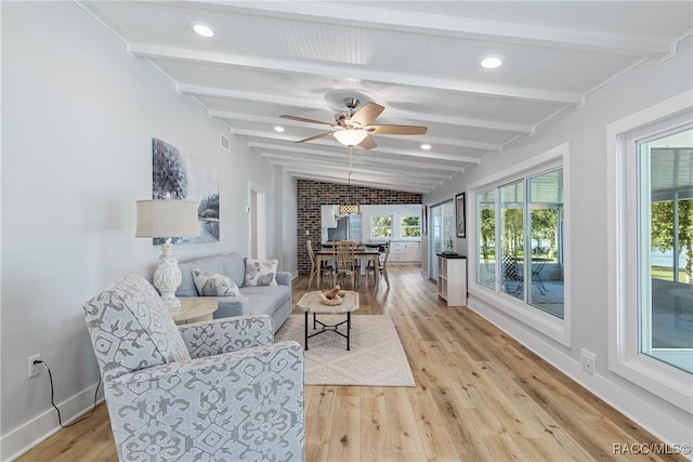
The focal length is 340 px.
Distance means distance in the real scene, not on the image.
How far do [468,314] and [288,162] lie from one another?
4.64 metres

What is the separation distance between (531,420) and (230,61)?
3.29 metres

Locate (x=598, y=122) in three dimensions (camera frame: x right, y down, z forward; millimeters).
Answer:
(1821, -783, 2439)

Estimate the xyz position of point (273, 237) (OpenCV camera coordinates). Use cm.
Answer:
(-160, 14, 738)

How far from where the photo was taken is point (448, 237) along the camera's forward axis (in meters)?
7.07

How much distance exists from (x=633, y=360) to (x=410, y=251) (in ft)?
30.5

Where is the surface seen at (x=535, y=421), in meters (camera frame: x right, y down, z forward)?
(1.18, 1.19, 2.10)

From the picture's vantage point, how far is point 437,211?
816 centimetres

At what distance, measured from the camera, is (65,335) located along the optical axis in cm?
213

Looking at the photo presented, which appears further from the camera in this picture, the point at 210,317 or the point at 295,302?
the point at 295,302

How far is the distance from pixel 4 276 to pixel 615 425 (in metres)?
3.56

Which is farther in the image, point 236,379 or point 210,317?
point 210,317

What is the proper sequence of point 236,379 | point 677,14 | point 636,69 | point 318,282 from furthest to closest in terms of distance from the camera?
point 318,282
point 636,69
point 677,14
point 236,379

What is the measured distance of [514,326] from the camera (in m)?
3.77

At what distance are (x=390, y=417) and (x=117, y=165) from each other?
2.67 metres

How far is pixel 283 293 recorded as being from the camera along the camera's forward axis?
409 centimetres

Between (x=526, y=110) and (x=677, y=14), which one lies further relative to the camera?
(x=526, y=110)

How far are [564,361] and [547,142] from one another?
195 centimetres

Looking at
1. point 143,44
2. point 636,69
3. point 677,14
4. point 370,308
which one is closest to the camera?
point 677,14

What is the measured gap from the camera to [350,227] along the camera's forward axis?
10992 millimetres

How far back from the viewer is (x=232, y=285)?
10.5 ft

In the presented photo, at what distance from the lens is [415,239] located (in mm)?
11555

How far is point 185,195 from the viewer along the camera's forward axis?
3592 mm
